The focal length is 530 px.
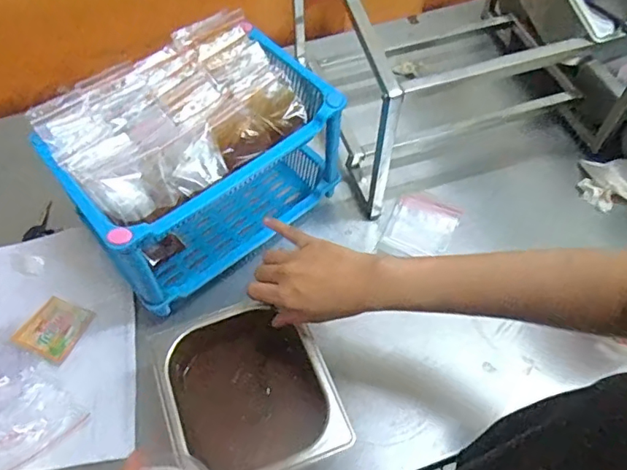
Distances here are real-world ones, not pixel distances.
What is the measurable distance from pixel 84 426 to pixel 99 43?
1731mm

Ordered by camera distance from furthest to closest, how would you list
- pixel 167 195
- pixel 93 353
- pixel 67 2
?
pixel 67 2 → pixel 93 353 → pixel 167 195

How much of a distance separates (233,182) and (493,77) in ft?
1.453

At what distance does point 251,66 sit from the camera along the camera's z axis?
2.178ft

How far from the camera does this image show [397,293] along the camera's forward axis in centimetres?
47.1

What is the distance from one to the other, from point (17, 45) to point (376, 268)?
189.0cm

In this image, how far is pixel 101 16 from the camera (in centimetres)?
188.9

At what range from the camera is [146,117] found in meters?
0.609

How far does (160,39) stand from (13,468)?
5.768ft

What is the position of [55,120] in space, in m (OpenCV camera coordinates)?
(-0.289, -0.128, 0.581)

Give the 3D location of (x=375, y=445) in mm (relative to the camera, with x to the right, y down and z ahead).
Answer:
(68, 232, 593)

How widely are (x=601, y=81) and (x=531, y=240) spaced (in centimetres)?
23.0

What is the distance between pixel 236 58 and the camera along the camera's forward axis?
66.8 centimetres

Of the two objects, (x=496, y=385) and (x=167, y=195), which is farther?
(x=496, y=385)

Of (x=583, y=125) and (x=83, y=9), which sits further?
(x=83, y=9)

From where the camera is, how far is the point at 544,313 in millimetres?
436

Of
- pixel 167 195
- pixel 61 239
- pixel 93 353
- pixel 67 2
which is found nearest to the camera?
pixel 167 195

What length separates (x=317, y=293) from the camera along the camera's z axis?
0.483m

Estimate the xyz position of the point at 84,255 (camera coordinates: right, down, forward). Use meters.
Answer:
(-0.304, 0.028, 0.693)

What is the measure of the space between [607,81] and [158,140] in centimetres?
59.3

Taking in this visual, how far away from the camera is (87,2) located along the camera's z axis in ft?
6.095

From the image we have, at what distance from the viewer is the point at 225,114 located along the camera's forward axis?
617 millimetres

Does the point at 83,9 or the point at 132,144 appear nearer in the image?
the point at 132,144
